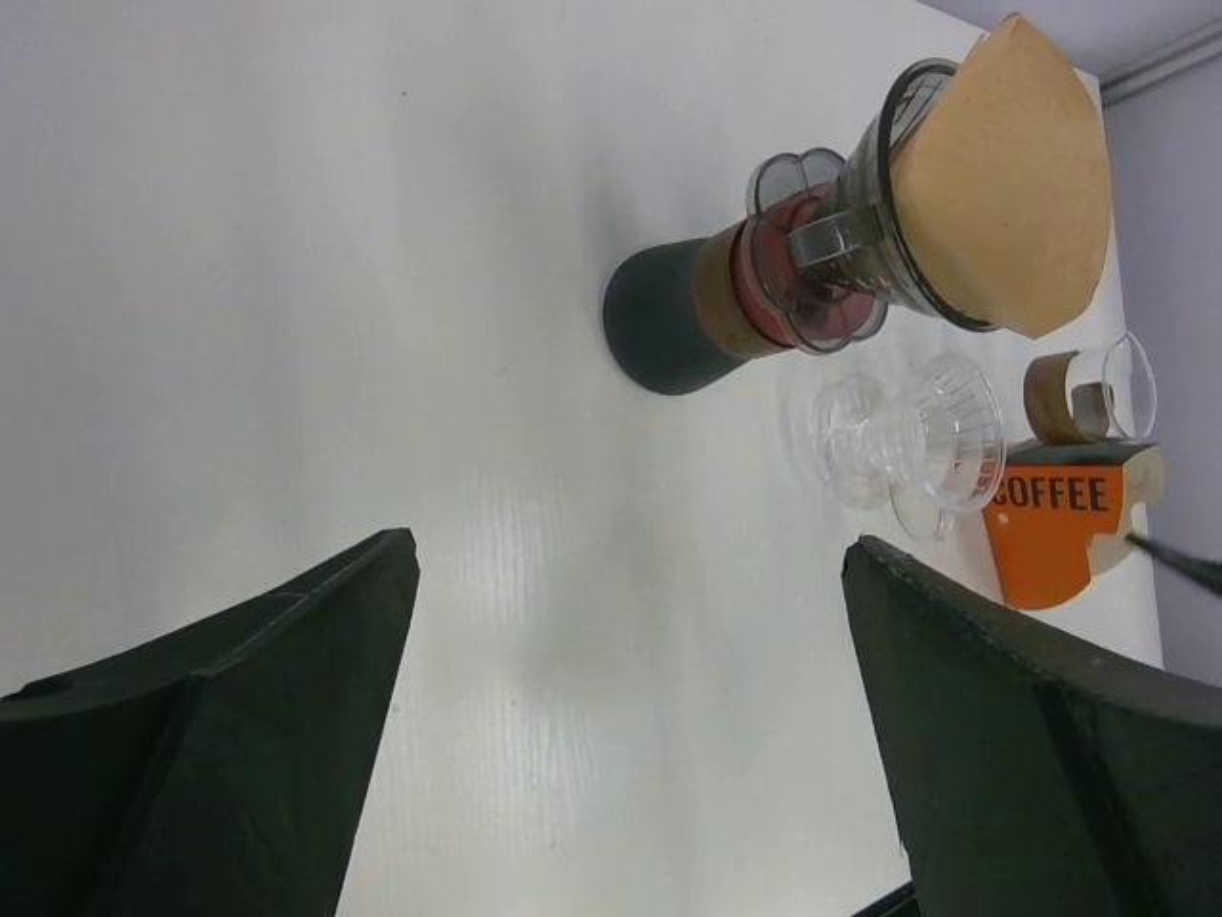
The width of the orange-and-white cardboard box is 4 inches.
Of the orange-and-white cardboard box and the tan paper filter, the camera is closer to the tan paper filter.
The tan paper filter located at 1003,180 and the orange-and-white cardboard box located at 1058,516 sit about 16 inches from each other.
